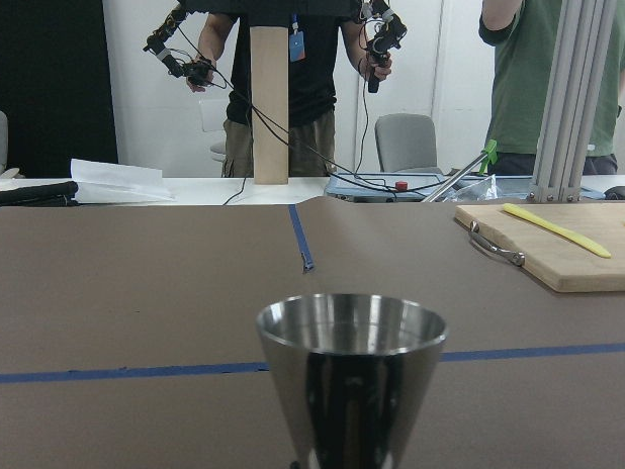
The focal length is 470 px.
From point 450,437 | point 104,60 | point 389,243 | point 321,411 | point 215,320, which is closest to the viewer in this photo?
point 321,411

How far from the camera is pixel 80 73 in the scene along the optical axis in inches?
82.30

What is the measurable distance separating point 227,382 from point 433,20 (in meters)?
2.409

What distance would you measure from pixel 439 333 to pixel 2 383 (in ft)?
0.866

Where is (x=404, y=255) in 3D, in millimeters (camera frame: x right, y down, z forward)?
(98, 22, 506)

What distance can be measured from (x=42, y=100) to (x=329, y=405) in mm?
2366

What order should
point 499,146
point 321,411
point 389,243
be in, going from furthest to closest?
point 499,146 → point 389,243 → point 321,411

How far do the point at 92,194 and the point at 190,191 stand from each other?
24.6 cm

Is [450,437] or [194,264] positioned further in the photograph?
[194,264]

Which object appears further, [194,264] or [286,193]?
[286,193]

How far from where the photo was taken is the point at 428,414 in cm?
26.7

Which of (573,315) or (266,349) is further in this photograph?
(573,315)

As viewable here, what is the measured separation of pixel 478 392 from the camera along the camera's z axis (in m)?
0.287

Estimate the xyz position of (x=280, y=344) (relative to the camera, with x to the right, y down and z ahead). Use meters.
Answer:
(-0.012, 0.042, 0.179)

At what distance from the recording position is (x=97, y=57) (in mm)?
2085

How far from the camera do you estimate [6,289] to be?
1.345ft

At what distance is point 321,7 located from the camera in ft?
3.753

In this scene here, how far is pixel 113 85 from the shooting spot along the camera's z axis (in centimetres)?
221.9

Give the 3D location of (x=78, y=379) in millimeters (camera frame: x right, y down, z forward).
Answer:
(-146, 91, 292)

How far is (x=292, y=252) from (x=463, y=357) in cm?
23.4

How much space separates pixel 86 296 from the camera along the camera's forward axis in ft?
1.313

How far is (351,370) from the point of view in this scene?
0.548 ft

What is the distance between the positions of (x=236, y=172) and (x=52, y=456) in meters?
1.447
